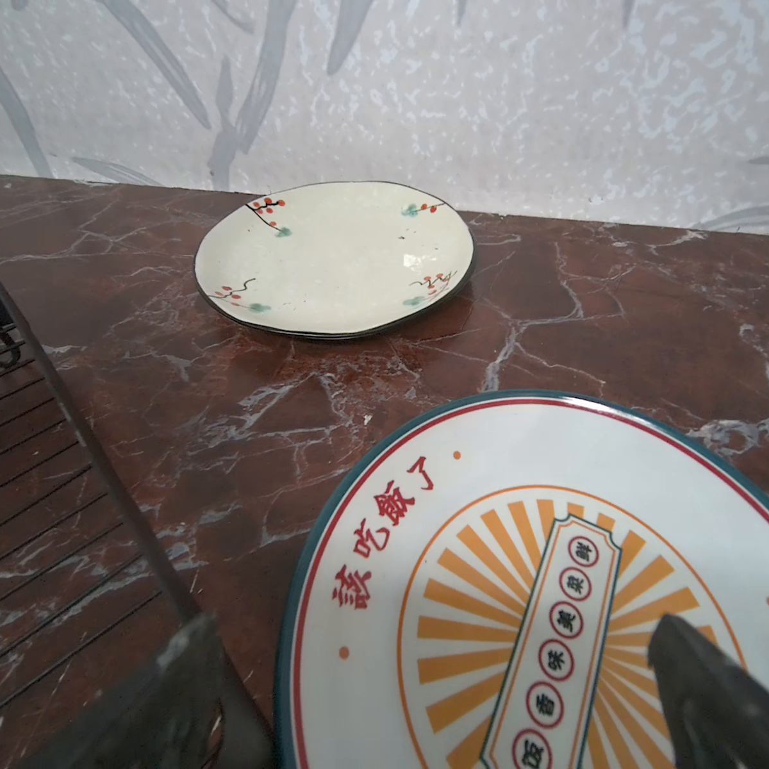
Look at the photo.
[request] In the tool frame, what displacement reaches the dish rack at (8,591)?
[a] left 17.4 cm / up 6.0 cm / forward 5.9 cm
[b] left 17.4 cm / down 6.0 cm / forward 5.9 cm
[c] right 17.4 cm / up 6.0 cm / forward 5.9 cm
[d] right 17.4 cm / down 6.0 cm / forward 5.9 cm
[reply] b
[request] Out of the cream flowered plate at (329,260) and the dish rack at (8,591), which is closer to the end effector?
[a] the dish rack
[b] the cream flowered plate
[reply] a
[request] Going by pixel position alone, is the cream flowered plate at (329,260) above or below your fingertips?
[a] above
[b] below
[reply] a
